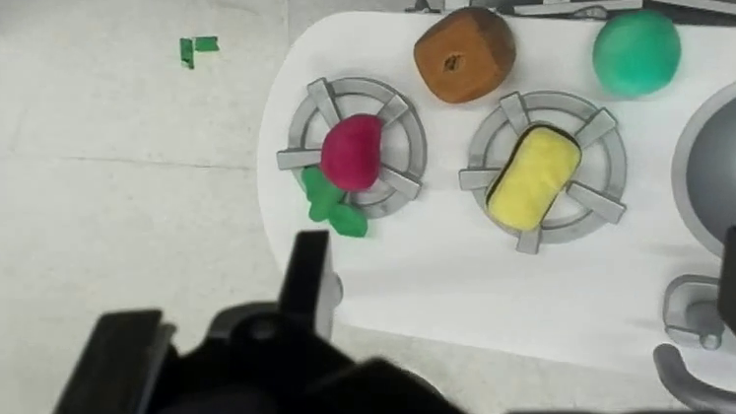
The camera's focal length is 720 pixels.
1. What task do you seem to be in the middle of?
Handling toy food on a play kitchen
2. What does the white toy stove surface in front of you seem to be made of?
Smooth plastic
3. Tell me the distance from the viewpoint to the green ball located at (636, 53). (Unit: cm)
54 centimetres
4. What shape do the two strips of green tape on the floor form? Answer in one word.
L
